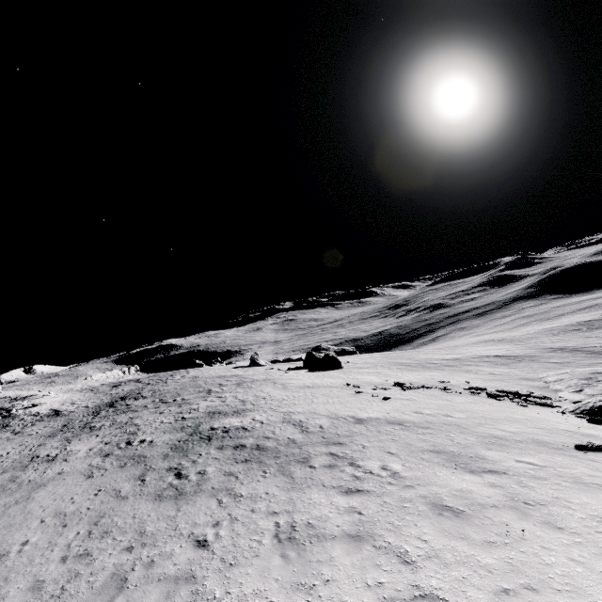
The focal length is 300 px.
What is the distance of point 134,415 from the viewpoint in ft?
90.3

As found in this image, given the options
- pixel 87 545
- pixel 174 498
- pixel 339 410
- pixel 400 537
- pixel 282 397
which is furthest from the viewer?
pixel 282 397

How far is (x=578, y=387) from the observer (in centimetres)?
2528

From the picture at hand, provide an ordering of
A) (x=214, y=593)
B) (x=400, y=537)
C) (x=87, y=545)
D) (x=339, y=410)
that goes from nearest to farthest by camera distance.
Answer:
(x=214, y=593) → (x=400, y=537) → (x=87, y=545) → (x=339, y=410)

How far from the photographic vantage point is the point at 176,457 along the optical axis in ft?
49.4

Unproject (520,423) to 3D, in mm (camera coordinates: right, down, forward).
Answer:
(10940, 6114, 14992)

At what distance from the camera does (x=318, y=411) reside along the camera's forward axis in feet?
62.5

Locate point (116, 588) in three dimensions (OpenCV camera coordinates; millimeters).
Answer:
(-4303, 6690, 7008)

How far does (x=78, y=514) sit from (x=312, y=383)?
2112 cm

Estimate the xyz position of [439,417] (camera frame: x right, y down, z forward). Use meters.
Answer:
(7.63, 6.39, 16.56)

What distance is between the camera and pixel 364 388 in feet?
86.7

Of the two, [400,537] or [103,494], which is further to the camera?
[103,494]

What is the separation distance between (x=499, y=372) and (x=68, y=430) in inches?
1775

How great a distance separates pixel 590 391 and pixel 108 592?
104 feet

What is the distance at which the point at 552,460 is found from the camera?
10.0m

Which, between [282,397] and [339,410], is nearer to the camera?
[339,410]

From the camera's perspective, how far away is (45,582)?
7723mm

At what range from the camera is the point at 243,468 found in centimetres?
1231

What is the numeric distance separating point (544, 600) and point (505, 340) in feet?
222

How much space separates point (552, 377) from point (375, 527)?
32123mm

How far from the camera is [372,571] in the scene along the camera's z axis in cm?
614

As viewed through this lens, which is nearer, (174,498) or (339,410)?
(174,498)

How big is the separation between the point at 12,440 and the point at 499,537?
39983 mm
